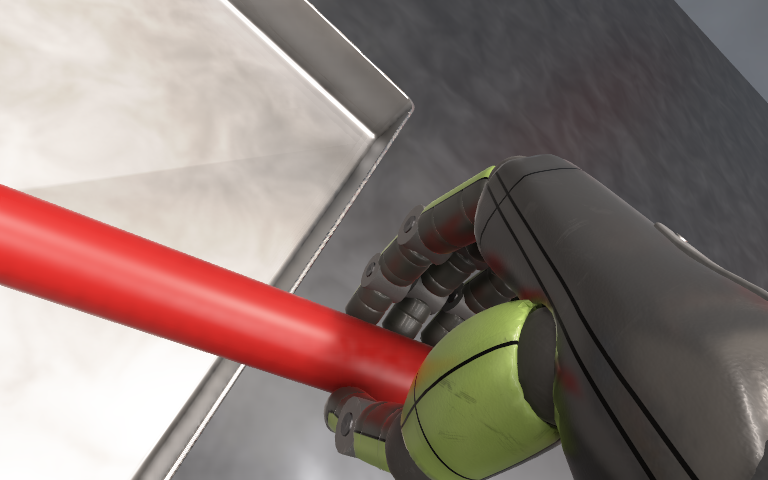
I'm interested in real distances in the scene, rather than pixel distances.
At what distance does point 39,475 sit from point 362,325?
0.200m

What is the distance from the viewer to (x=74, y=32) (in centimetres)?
36.5

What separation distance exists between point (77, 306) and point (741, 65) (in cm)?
198.3

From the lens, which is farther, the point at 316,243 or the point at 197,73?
the point at 197,73

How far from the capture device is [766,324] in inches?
2.87

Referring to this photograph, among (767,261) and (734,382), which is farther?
(767,261)

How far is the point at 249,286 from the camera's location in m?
0.174

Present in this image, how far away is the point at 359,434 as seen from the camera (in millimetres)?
147

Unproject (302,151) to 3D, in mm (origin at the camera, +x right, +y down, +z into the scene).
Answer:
(-68, -73, 439)

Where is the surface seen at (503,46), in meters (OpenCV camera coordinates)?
(0.160, -0.260, 0.709)

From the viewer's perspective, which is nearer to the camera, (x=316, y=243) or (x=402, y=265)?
(x=402, y=265)

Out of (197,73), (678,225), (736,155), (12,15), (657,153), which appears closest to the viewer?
(12,15)

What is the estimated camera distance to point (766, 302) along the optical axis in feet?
0.257

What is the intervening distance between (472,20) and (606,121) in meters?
0.271

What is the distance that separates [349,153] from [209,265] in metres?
0.309

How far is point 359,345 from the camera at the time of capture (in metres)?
0.181

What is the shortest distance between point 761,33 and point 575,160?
130.4 centimetres

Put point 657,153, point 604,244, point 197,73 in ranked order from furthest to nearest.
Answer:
point 657,153
point 197,73
point 604,244

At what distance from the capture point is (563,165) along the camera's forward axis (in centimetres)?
12.8

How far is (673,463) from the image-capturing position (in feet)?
0.219

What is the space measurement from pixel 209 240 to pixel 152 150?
0.242 feet

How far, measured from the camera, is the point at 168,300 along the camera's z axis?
16.0 centimetres

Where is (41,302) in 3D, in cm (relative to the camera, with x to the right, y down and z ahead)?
(-18.9, 3.5, 29.2)
